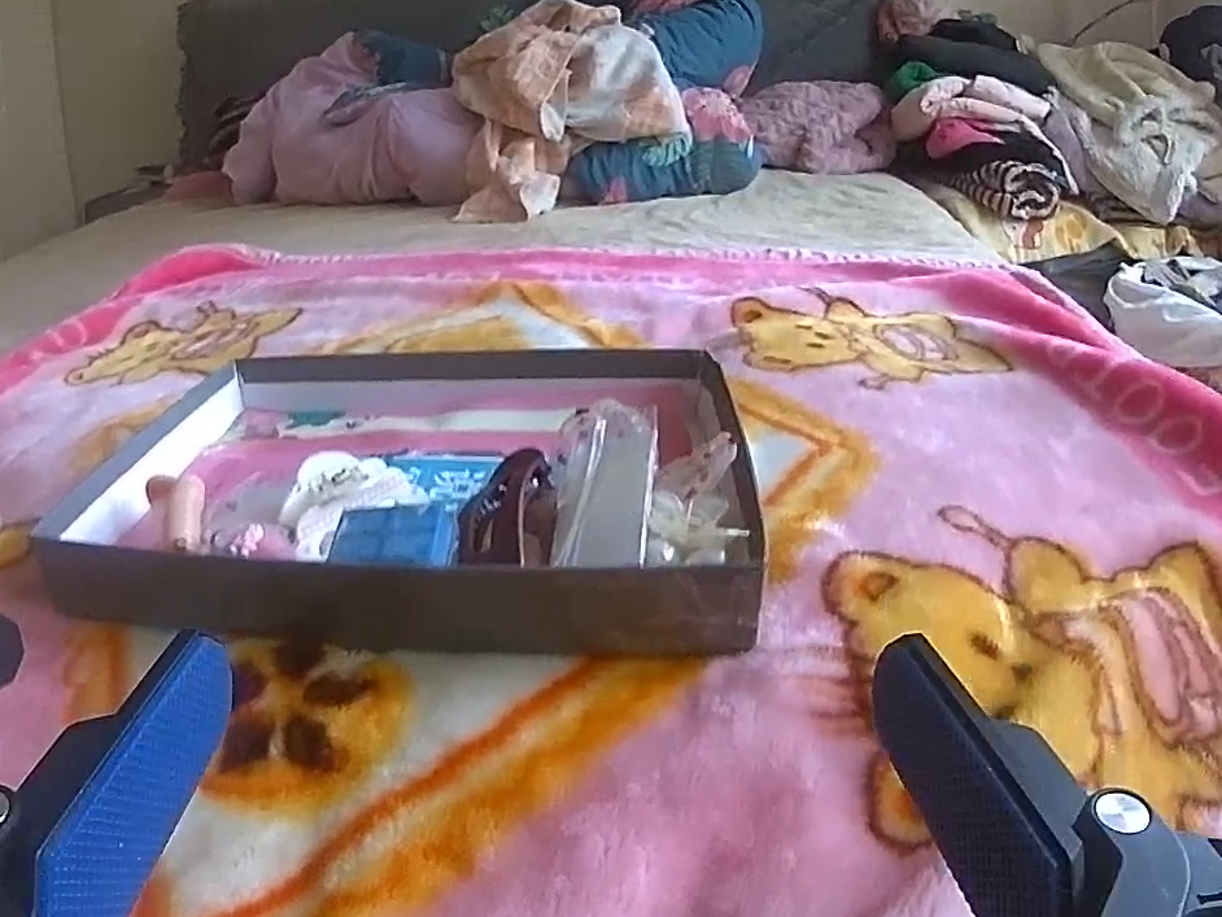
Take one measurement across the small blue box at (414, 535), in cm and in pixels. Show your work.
Real span ~ 4.5 cm
Edge pixels: (335, 535), (457, 535)
Span in the image = 457 - 335 = 122 px
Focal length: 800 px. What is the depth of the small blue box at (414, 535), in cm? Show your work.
Distance from the camera = focal length * real span / span in the image = 800 * 4.5 / 122 = 29.5 cm
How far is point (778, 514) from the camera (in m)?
0.36
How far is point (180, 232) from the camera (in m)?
1.42
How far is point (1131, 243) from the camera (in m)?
1.31
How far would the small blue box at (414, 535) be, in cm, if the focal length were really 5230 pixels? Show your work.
Distance from the camera = focal length * real span / span in the image = 5230 * 4.5 / 122 = 192.9 cm
